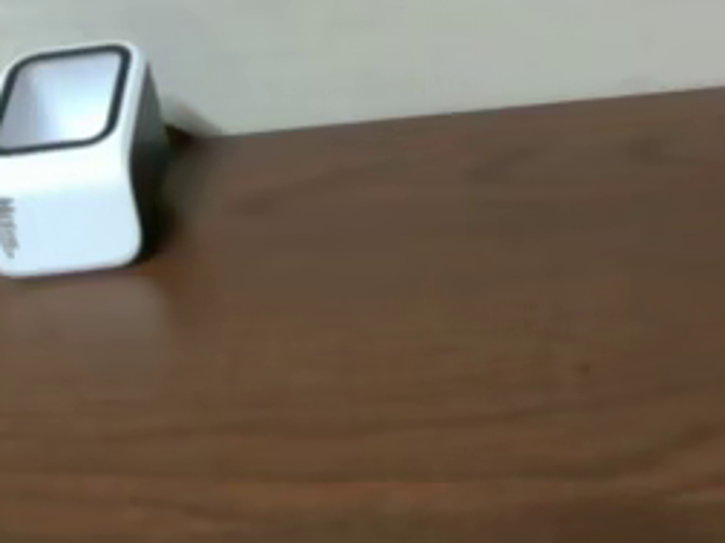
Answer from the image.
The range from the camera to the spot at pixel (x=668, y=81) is 57.5 centimetres.
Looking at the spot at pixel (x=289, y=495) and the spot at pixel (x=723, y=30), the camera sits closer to the spot at pixel (x=289, y=495).
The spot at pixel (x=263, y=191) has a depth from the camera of 54.8 centimetres.
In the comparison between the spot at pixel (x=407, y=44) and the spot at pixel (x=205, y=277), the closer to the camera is the spot at pixel (x=205, y=277).
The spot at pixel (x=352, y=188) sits 53.5 centimetres from the camera.
